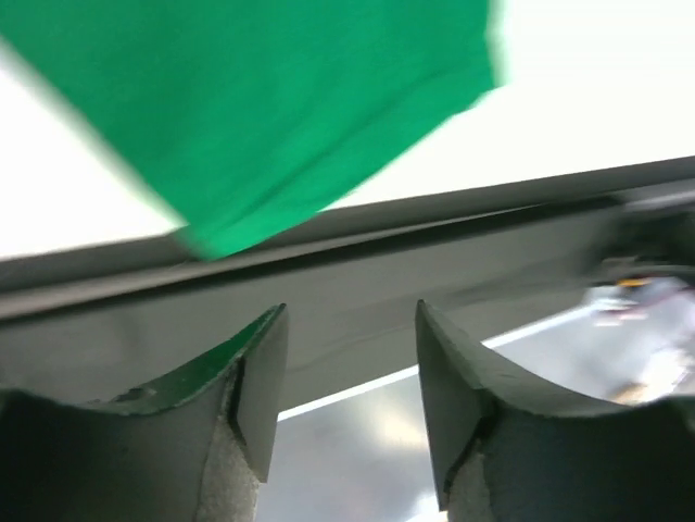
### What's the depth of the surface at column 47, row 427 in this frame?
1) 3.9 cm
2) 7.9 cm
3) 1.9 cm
1

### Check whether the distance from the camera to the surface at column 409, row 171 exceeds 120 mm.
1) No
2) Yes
2

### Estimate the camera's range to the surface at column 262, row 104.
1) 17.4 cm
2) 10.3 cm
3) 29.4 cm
1

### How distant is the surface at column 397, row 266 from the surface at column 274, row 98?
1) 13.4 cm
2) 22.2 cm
1

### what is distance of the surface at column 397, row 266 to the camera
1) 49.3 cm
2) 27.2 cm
2

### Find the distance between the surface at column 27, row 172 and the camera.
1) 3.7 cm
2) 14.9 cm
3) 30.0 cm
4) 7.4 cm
2

